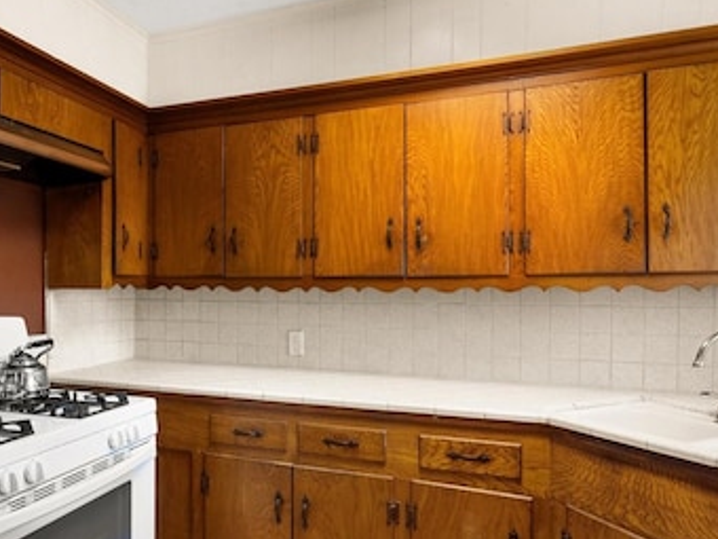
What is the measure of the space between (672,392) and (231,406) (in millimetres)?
1748

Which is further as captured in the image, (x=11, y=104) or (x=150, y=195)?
(x=150, y=195)

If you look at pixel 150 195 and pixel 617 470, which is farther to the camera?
pixel 150 195

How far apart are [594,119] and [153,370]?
85.4 inches

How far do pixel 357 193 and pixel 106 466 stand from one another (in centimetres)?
149

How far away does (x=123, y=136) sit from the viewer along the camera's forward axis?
8.61 ft

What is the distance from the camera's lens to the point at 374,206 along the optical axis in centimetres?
249

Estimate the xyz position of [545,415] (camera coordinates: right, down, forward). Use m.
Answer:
(0.60, 0.48, 1.94)

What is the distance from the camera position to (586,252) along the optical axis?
2265 millimetres

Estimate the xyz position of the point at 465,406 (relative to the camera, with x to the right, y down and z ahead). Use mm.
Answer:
(355, 479, 2022)

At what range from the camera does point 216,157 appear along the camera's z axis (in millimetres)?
2693

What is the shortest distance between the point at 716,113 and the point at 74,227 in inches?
102

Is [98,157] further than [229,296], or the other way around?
[229,296]

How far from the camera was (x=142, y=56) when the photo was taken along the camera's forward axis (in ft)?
10.0

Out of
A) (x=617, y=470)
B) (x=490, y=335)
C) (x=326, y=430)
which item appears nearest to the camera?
(x=617, y=470)

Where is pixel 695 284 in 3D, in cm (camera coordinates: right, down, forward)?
(116, 6, 218)

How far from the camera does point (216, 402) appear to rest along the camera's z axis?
2231 mm

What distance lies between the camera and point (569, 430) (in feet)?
6.17

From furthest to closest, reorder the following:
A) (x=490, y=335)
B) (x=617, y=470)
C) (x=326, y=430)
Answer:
(x=490, y=335), (x=326, y=430), (x=617, y=470)

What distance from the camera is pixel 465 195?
2.39 m

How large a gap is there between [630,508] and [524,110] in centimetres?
144

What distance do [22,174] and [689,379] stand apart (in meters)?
2.83

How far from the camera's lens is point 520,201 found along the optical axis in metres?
2.34
